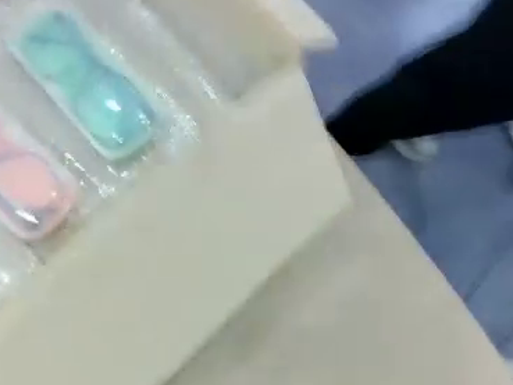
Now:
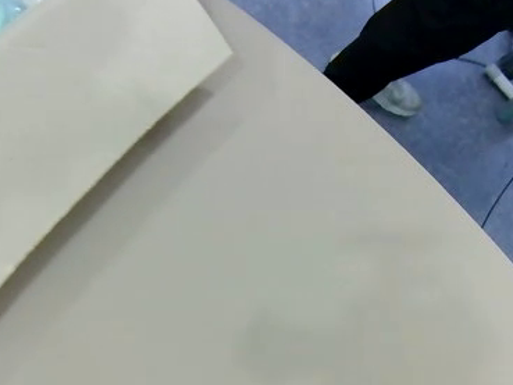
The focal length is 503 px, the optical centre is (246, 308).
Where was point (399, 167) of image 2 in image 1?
[415, 266]
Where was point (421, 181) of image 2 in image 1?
[433, 281]
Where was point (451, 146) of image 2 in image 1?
[461, 197]
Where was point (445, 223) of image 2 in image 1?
[449, 323]
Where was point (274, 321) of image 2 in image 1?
out of view
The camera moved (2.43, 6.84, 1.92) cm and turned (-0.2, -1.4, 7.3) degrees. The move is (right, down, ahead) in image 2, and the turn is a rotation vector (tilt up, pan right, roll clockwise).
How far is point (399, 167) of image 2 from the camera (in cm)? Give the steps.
In image 1: (415, 266)
Lens distortion: too large to triangulate
Depth by eye ≈ 44.6 cm
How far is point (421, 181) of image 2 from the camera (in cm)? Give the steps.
In image 1: (433, 281)
Lens distortion: too large to triangulate
Depth by eye ≈ 45.1 cm
